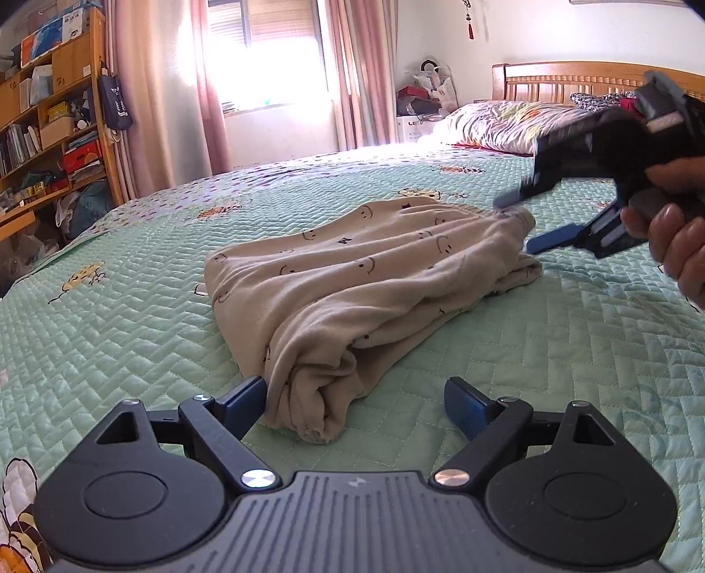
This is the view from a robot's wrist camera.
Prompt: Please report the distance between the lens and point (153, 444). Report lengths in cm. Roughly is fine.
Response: Estimated at 6 centimeters.

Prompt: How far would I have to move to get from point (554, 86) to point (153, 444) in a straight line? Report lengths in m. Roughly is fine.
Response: ~1.94 meters

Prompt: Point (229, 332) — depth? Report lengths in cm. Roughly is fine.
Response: About 17 centimeters.

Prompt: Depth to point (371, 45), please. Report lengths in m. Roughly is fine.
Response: Roughly 1.88 meters.

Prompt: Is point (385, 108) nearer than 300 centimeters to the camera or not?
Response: yes

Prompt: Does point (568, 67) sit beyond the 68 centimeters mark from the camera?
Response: yes

